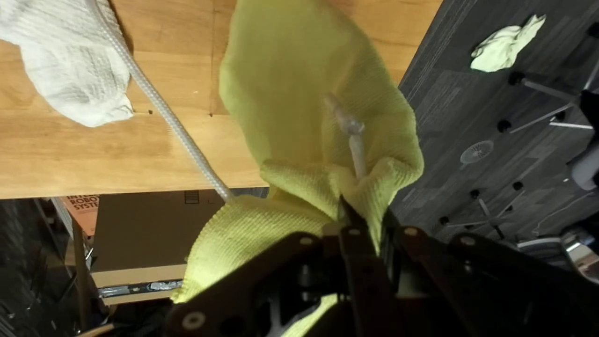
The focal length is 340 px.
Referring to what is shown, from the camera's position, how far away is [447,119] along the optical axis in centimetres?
200.8

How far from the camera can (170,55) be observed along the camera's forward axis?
1.114ft

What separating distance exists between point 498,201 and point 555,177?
18.84 inches

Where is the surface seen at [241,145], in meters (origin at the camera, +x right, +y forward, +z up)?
(-0.079, 0.464, 0.034)

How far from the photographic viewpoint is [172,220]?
35.44 inches

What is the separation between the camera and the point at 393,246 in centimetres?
13.3

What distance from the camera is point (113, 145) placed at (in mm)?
411

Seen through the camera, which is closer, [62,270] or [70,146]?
[70,146]

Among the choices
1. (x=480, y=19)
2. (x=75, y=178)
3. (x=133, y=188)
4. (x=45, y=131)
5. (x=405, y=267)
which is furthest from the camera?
(x=480, y=19)

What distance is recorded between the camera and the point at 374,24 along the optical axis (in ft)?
1.196

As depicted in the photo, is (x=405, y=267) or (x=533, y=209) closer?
(x=405, y=267)

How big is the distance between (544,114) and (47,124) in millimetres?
2522

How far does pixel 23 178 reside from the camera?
1.376 feet

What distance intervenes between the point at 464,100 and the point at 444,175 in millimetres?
727

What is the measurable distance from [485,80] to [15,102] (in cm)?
200.4

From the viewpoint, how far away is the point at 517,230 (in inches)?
140.54

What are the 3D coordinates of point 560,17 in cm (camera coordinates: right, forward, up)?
(125.8, 166.3, 74.0)
